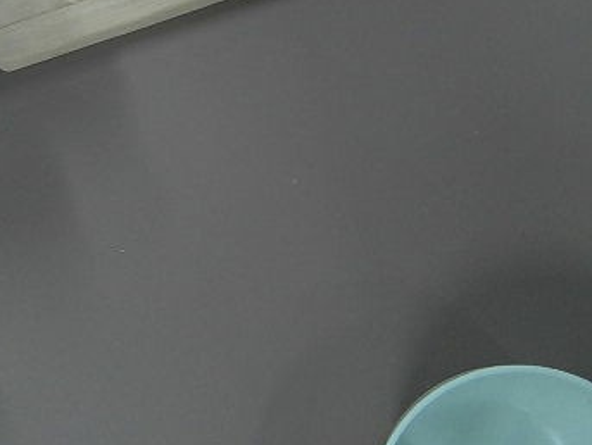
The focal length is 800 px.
(1) does point (361,395) exceed 0.3 m in distance from the camera
(yes/no)
Solution: yes
(2) Can you tell how far point (216,159) is from the camera? [m] Leave out the unit.
Solution: 0.426
(3) How far away does point (542,111) sit from the point where this was shot? [m] Leave out the unit.
Solution: 0.431
(4) how far away is point (406,342) from the camera in this shot
[m] Leave out the unit.
Solution: 0.431
(5) Camera distance of point (358,18)? [m] Leave out the unit.
Solution: 0.428
